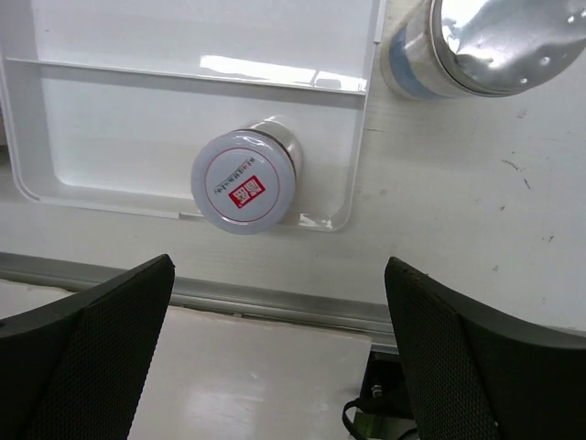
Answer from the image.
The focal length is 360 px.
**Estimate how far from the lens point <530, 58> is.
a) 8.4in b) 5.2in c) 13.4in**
b

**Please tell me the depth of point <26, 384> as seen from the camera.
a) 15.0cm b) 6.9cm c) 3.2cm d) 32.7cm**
b

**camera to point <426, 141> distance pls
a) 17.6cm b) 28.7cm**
b

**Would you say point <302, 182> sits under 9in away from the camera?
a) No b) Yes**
a

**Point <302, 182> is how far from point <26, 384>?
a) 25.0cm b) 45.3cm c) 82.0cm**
a

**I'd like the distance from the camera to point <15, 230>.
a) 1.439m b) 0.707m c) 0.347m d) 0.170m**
c

